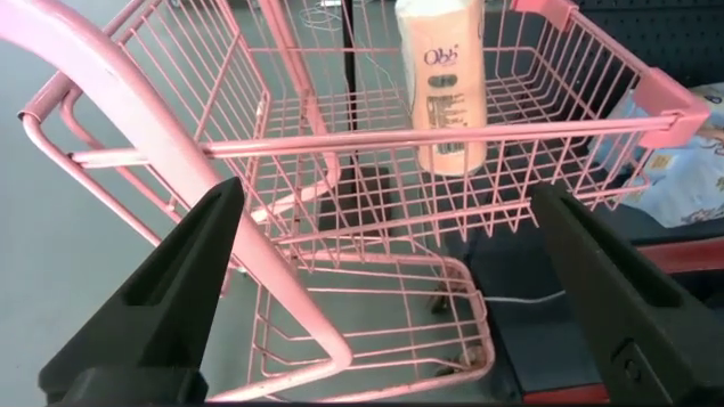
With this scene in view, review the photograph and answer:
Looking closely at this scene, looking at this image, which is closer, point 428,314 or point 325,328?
point 325,328

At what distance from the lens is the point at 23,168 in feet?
4.19

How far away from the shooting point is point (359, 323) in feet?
2.89

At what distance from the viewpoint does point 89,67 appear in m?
0.18

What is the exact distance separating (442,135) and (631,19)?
0.52m

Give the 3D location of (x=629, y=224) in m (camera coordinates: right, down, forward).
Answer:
(0.343, 0.026, 0.484)

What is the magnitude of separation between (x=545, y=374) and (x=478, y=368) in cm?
12.6

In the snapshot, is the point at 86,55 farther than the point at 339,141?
No

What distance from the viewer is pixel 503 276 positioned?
0.87 metres

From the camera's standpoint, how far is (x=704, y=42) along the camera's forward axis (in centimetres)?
60.3

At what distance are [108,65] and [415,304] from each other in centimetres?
82.7

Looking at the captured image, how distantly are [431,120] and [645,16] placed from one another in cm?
44.0

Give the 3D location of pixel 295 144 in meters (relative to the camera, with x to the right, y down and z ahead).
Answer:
(-0.041, -0.037, 0.236)

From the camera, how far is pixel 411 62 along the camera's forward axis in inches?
13.62

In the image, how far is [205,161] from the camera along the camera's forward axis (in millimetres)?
234

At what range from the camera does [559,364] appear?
0.75 metres

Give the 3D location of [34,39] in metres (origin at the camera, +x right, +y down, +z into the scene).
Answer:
(-0.148, -0.074, 0.173)

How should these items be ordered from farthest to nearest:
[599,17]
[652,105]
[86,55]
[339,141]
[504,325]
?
[504,325] → [599,17] → [652,105] → [339,141] → [86,55]

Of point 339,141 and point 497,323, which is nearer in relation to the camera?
point 339,141

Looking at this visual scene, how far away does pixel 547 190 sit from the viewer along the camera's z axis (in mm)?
119

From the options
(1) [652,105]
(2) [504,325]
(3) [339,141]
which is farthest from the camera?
(2) [504,325]

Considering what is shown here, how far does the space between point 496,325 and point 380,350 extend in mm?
253

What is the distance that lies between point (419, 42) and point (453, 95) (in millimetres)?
59
